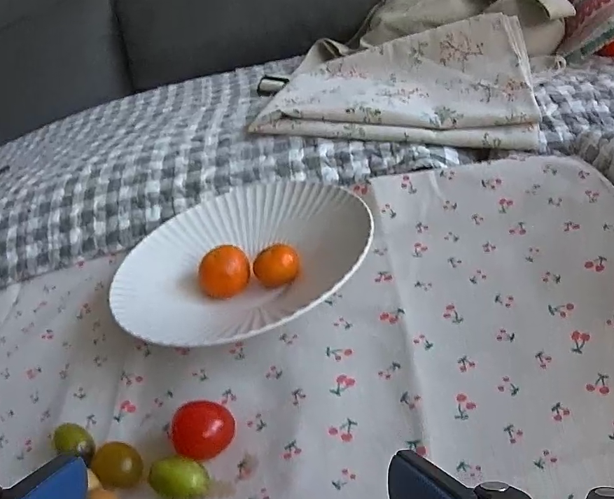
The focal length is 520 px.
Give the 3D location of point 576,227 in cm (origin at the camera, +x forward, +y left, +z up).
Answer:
(36.0, -20.5, 2.4)

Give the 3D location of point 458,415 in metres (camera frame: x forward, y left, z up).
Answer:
(0.275, -0.087, -0.090)

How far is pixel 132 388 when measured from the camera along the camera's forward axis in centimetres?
35.2

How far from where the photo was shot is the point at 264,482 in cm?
26.3

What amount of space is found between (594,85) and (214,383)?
50.9 cm

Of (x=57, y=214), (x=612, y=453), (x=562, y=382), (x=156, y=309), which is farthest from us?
(x=57, y=214)

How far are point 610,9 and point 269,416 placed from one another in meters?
0.580

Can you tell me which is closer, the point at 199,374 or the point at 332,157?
the point at 199,374

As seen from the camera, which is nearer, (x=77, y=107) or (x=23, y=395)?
(x=23, y=395)

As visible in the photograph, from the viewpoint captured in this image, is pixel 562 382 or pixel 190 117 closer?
pixel 562 382

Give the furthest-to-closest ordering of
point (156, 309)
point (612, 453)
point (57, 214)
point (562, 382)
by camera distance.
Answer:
point (57, 214), point (156, 309), point (562, 382), point (612, 453)

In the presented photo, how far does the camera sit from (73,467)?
0.105 metres

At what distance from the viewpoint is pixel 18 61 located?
956 mm

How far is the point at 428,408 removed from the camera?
11.19 inches

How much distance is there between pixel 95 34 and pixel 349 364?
0.929 metres

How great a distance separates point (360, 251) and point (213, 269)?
11.7 centimetres

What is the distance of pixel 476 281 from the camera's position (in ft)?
1.192

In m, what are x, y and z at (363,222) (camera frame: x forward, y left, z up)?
(0.396, -0.043, 0.021)

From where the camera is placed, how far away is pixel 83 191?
1.825ft

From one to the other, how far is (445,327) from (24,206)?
499 millimetres

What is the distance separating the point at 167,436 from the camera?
0.311m

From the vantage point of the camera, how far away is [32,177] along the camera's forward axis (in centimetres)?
64.0

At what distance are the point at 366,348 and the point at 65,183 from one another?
429 millimetres
